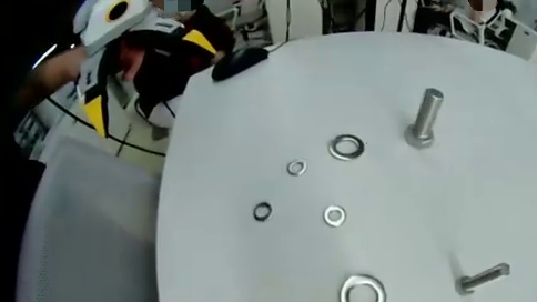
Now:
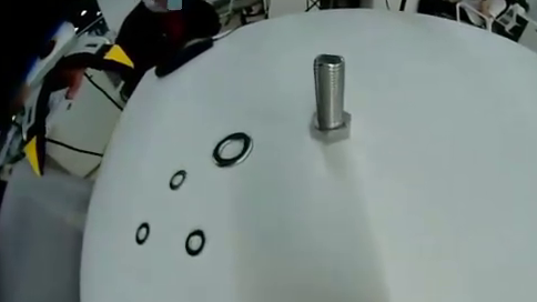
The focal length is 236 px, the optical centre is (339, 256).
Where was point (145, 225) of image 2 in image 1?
[265, 204]
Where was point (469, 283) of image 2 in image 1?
[520, 240]
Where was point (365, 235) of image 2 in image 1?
[459, 210]
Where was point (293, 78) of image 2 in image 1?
[372, 95]
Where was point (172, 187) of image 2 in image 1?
[291, 173]
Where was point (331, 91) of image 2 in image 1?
[431, 113]
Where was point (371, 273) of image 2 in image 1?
[467, 234]
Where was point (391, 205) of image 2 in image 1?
[469, 192]
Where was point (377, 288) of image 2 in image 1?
[473, 242]
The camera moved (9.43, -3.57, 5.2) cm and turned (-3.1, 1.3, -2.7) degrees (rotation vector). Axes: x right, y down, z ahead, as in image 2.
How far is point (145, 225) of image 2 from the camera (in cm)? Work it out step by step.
In image 1: (265, 204)
Lens distortion: too large to triangulate
Depth by eye ≈ 14.8 cm
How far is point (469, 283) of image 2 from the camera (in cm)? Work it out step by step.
In image 1: (520, 240)
Lens distortion: too large to triangulate
Depth by eye ≈ 13.9 cm
